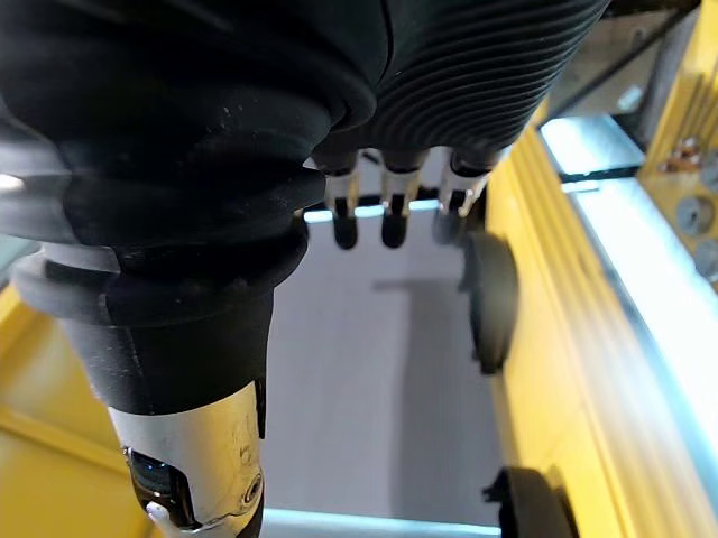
Input: Kindly provide the distance between the spot at pixel column 664, row 169 and the spot at pixel column 692, row 129.
A) 20.7 centimeters
B) 11.4 centimeters
C) 37.5 centimeters
Output: B
Input: dist the spot at pixel column 175, row 229 to the spot at pixel column 255, row 30?
A) 1.5 centimeters
B) 3.1 centimeters
Output: B
Input: Work out which of the spot at pixel column 664, row 169 and the spot at pixel column 153, row 336 is closer to the camera.
A) the spot at pixel column 664, row 169
B) the spot at pixel column 153, row 336
Output: B
Input: Could you estimate how far the spot at pixel column 692, row 129 is from the camera?
A) 71.4 centimeters
B) 107.6 centimeters
C) 244.4 centimeters
D) 162.2 centimeters
Output: A
Input: How much farther from the viewer is the spot at pixel column 669, row 116 than the spot at pixel column 203, row 399?
A) 70.2 centimeters
B) 120.9 centimeters
Output: A
Input: From where this photo was taken, how far away is the spot at pixel column 175, row 229?
A) 1.5 centimeters
B) 3.5 centimeters
C) 2.3 centimeters
D) 5.2 centimeters
Output: D
